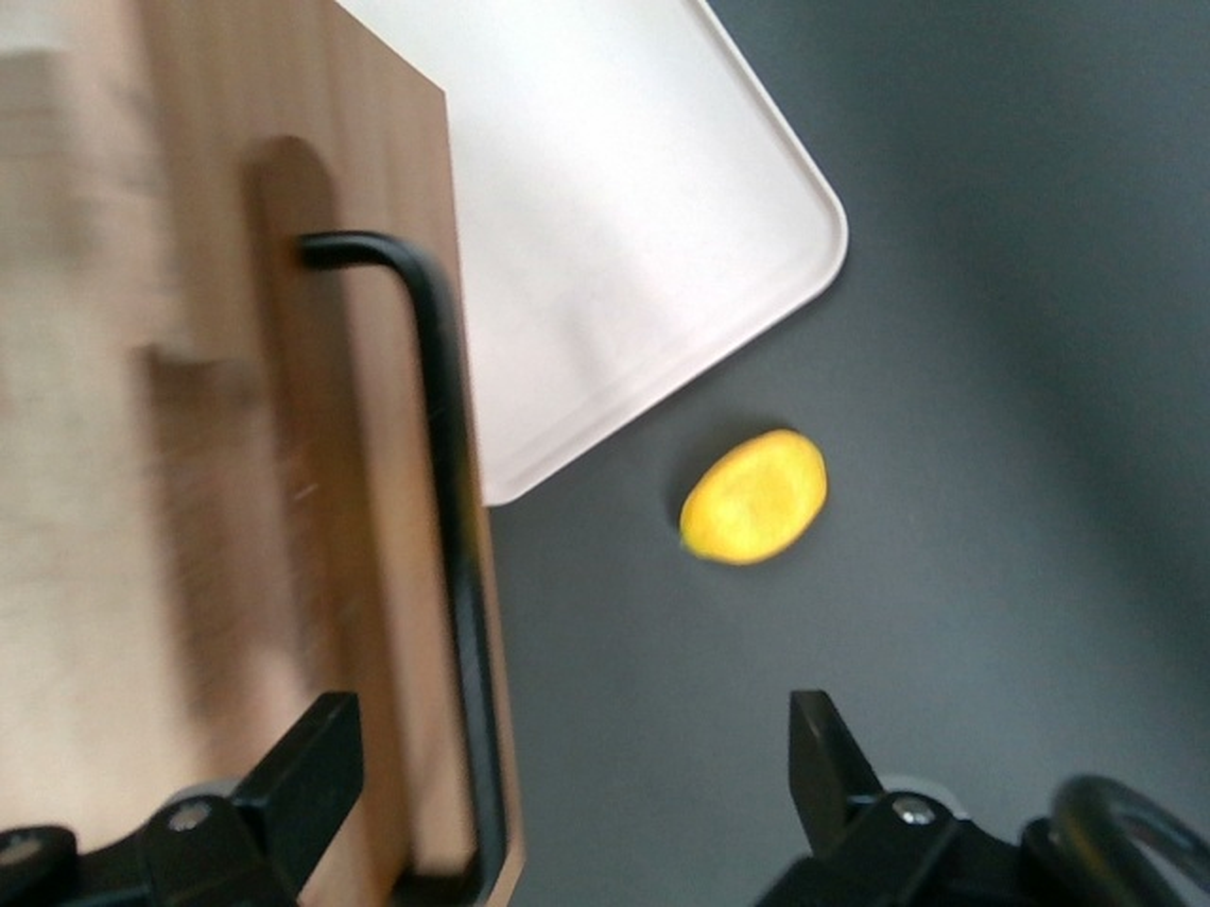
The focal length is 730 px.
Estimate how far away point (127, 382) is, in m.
0.12
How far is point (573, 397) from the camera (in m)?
0.42
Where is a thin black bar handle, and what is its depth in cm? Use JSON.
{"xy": [350, 246], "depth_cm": 16.9}
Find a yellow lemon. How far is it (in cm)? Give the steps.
Pixel: (759, 499)
Edge pixels: (699, 557), (812, 444)
Apparent size = sqrt((812 - 699)**2 + (557 - 444)**2) = 160 px
True size ~ 8.4 cm
Depth = focal length * true size / apparent size = 730 * 8.4 / 160 = 38.3 cm
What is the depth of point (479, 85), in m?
0.40
